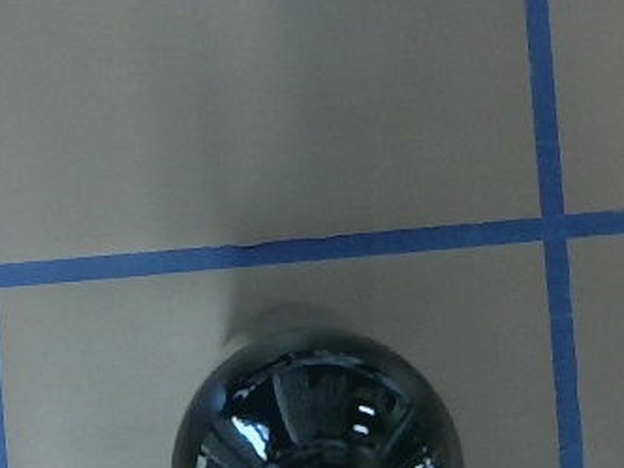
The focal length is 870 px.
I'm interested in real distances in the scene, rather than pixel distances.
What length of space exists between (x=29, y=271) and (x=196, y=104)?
9.9cm

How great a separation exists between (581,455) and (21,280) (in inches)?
9.68

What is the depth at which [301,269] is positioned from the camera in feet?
1.192

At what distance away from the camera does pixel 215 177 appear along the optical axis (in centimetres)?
36.2

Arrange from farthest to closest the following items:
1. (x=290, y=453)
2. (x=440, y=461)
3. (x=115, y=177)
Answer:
(x=115, y=177) > (x=440, y=461) > (x=290, y=453)

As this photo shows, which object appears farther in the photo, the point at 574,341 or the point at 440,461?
the point at 574,341

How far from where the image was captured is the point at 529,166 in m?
0.368

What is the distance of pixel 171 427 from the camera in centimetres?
36.0

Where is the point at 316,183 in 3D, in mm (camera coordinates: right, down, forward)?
(2, -21, 364)

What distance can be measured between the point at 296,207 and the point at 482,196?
0.255 feet

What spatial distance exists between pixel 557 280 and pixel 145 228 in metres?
0.173

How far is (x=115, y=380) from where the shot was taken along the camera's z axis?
1.178ft

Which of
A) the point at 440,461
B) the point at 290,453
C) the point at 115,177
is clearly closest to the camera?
the point at 290,453

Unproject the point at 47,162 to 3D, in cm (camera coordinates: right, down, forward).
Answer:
(-11.0, -3.0, 35.9)

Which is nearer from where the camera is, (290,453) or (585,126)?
(290,453)

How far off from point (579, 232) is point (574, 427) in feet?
0.269

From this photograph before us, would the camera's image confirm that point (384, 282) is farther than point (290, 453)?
Yes

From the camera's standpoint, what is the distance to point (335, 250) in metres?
0.364

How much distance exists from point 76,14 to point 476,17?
0.166 m

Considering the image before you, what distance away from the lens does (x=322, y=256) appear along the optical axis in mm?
364

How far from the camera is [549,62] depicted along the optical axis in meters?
0.369

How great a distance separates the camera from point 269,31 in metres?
0.364

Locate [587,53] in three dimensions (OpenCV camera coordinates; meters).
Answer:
(0.114, -0.075, 0.370)
